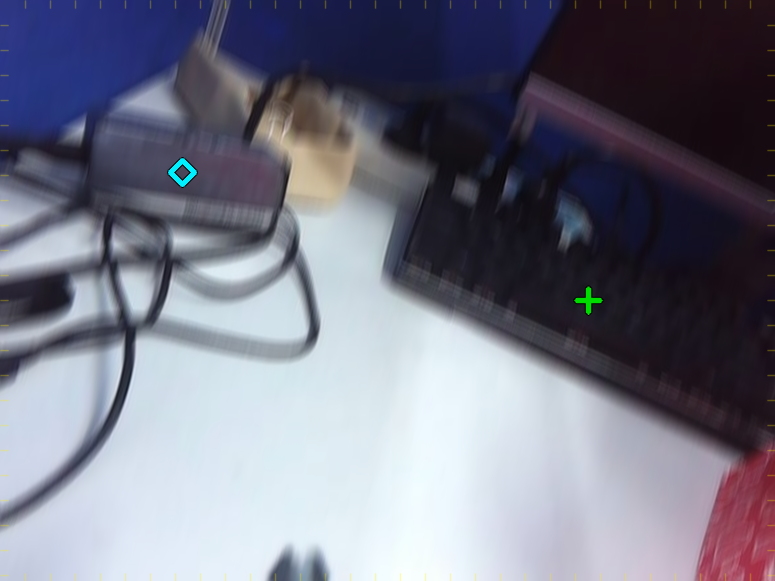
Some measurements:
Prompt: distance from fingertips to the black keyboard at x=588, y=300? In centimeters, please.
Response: The distance from the fingertips to the black keyboard at x=588, y=300 is 38.6 centimetres.

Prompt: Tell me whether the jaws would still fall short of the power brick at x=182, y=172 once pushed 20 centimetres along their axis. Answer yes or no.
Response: Yes.

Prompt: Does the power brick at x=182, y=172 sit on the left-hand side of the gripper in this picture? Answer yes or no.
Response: Yes.

